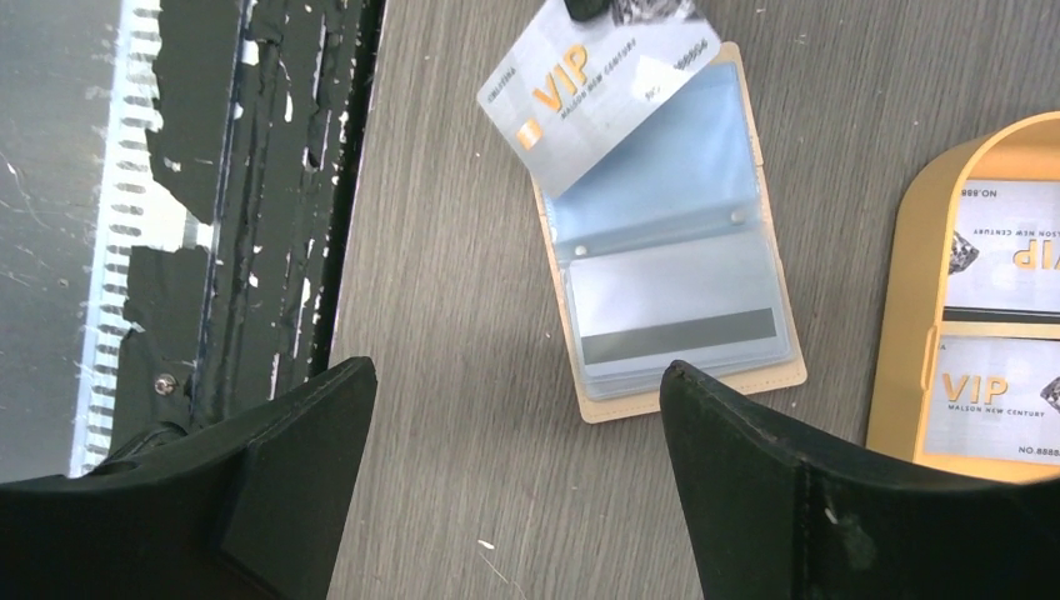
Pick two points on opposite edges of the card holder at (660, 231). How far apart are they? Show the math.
Physical size ≈ 9.7 cm
Edges: (551, 255), (763, 210)
Size in pixels = √((763 - 551)² + (255 - 210)²) = 217 px
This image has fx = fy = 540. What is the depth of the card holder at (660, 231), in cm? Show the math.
Distance = focal length · physical size / size in pixels = 540 · 9.7 / 217 = 24.1 cm
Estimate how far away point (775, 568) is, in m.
0.08
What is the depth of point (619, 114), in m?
0.18
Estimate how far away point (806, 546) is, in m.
0.07
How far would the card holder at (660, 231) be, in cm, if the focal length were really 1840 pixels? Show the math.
Distance = focal length · physical size / size in pixels = 1840 · 9.7 / 217 = 82.2 cm
